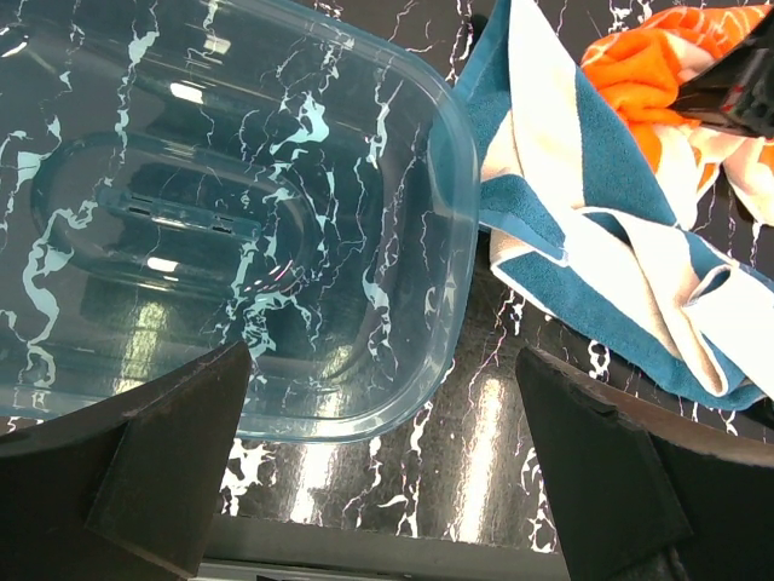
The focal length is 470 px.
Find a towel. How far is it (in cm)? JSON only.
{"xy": [593, 241], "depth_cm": 39.9}
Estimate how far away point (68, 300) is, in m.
0.300
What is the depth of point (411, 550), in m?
0.365
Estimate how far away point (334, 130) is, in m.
0.362
